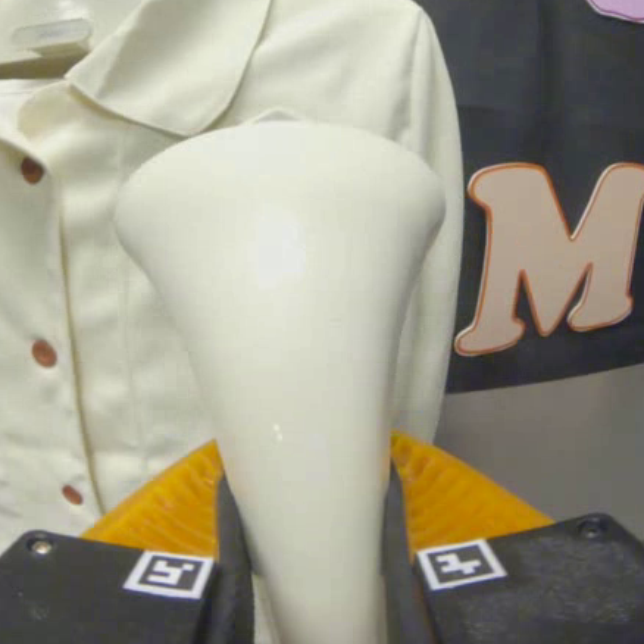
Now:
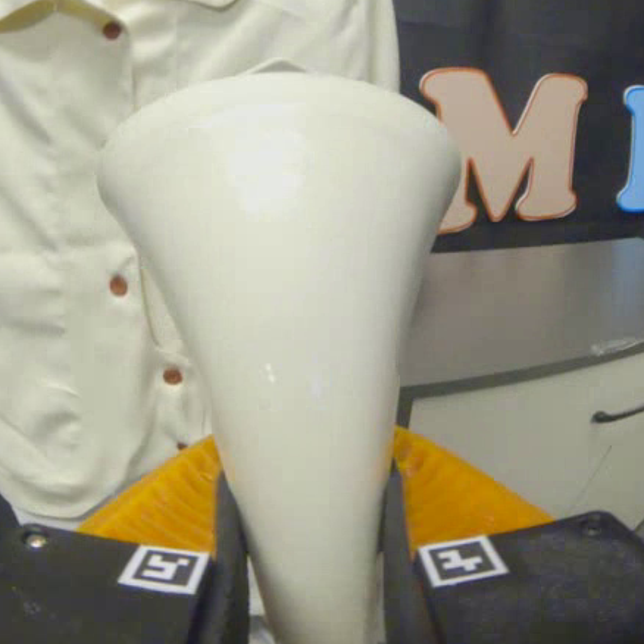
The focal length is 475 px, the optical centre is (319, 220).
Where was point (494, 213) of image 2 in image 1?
[544, 327]
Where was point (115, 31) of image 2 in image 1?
[35, 172]
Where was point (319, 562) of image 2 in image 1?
moved
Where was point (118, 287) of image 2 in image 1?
[69, 495]
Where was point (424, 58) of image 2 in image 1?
[479, 153]
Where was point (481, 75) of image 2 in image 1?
[539, 170]
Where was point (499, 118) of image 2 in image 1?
[557, 220]
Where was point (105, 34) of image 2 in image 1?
[23, 174]
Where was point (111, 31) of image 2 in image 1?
[30, 171]
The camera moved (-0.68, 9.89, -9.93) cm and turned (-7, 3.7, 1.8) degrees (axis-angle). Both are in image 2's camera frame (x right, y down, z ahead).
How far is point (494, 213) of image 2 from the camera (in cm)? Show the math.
Same point in image 1: (544, 327)
Lens distortion: too large to triangulate
Depth ≈ 72.5 cm
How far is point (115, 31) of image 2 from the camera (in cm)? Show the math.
Same point in image 1: (35, 172)
Lens distortion: too large to triangulate
Depth ≈ 26.3 cm
